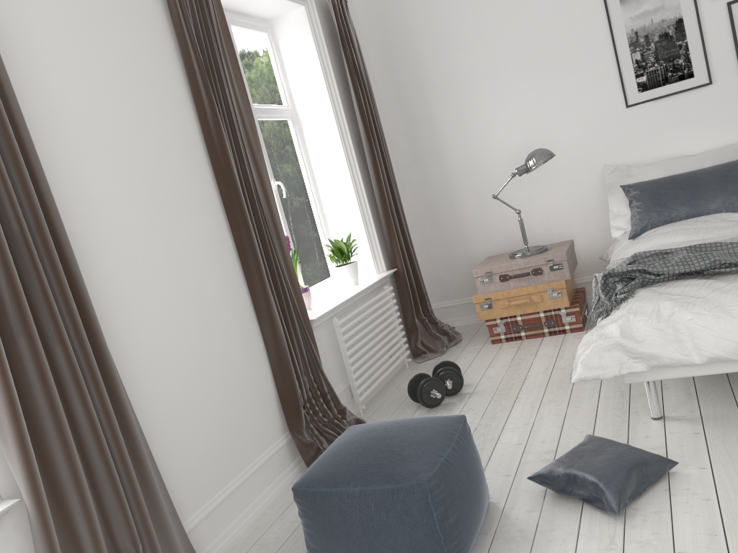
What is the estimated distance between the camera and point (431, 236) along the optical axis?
5.29 m

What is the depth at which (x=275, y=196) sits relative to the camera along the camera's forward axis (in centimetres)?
415

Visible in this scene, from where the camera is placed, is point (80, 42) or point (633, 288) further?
point (633, 288)

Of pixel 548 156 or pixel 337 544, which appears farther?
pixel 548 156

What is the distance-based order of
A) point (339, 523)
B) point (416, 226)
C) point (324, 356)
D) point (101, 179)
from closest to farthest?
point (339, 523) → point (101, 179) → point (324, 356) → point (416, 226)

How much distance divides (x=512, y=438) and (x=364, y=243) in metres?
2.05

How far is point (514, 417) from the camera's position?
3183 mm

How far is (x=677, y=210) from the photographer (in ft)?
12.9

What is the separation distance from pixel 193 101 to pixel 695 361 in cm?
248

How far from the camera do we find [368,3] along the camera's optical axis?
5.06 metres

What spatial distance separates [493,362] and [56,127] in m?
2.88

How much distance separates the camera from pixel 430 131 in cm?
510

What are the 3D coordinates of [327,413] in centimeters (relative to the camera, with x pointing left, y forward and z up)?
(21, 331, -71)

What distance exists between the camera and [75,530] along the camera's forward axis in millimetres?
1953

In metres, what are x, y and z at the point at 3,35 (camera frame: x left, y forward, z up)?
(1.25, 2.18, 0.82)

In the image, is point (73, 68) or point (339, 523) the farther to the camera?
point (73, 68)

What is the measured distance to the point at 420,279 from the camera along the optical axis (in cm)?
488

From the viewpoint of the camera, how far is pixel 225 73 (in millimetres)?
3192

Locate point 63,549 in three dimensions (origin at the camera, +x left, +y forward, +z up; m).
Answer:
(0.92, 1.92, -0.82)

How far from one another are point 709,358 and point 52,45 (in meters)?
2.75

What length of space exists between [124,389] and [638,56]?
3.96 meters

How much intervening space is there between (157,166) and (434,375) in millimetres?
2016

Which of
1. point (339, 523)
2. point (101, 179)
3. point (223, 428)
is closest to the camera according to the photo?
point (339, 523)
